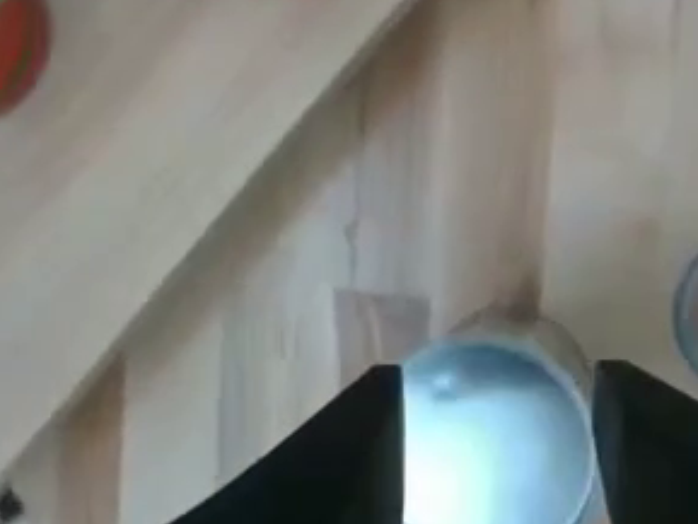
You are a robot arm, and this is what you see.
<question>Please report the distance between the lens and the white-topped can near (x=489, y=469).
(A) 12.6 cm
(B) 21.5 cm</question>
<answer>B</answer>
<question>Range to pixel (x=469, y=83)?
(A) 96.8 cm
(B) 30.9 cm
(C) 54.7 cm
(D) 171.6 cm</question>
<answer>B</answer>
<question>Let me check the distance from pixel (x=469, y=83) to the white-topped can near (x=489, y=469).
(A) 16.0 cm
(B) 30.2 cm
(C) 108.4 cm
(D) 57.2 cm</question>
<answer>A</answer>
<question>How much distance separates the camera from pixel (x=566, y=201)?
(A) 29.9 cm
(B) 21.1 cm</question>
<answer>A</answer>
<question>is the camera less than 70 cm away from pixel (x=291, y=264)
(A) No
(B) Yes</question>
<answer>B</answer>
<question>How far from the camera would you say pixel (x=303, y=235) is?
(A) 13.8 cm
(B) 21.2 cm
(C) 9.0 cm
(D) 32.7 cm</question>
<answer>D</answer>
